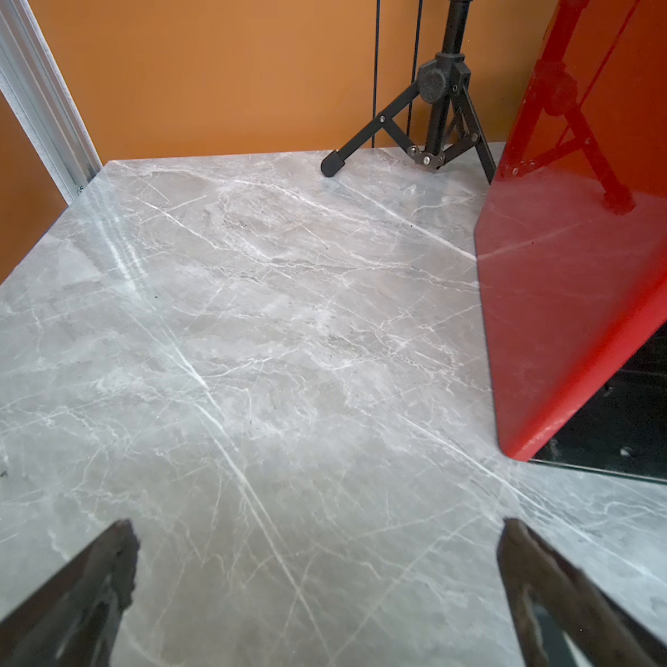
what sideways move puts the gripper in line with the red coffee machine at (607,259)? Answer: Right by 9.1 cm
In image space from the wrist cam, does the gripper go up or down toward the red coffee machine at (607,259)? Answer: Up
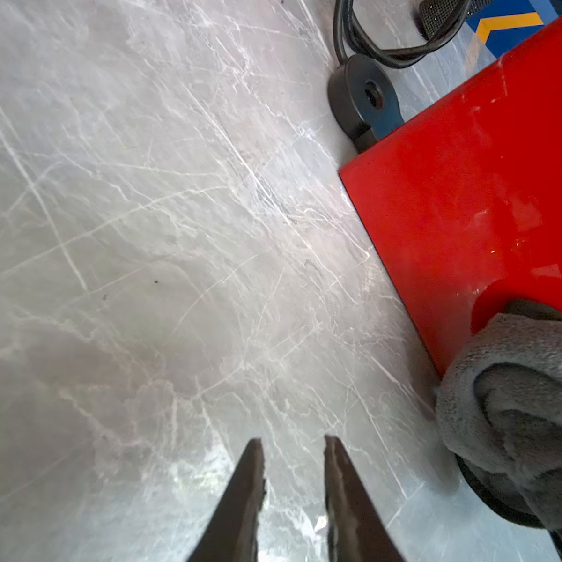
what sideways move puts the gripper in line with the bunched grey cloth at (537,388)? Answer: Right by 13.0 cm
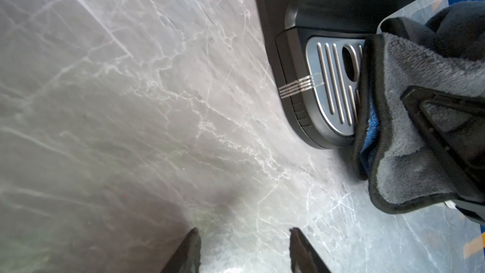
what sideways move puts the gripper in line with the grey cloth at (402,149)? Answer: Right by 12.0 cm
